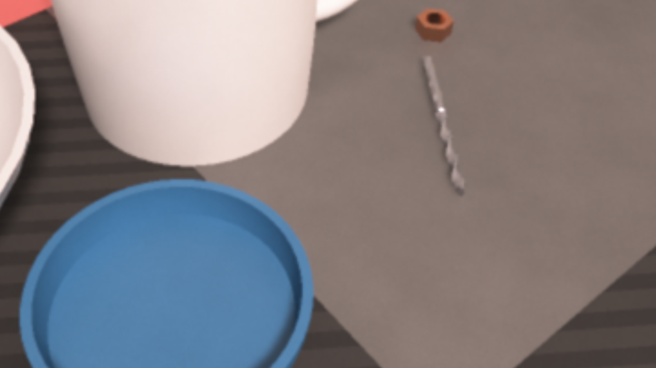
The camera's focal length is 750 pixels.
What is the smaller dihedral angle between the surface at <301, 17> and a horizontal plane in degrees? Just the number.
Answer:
87
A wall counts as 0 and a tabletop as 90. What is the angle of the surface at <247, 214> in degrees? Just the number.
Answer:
10
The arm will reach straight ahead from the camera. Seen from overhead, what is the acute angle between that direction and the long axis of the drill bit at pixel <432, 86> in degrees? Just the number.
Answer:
7
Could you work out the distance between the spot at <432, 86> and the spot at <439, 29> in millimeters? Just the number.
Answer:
32
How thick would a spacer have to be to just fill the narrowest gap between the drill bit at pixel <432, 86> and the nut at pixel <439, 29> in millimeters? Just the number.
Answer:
14
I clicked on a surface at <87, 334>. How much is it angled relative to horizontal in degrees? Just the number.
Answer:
0
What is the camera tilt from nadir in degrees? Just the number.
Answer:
41
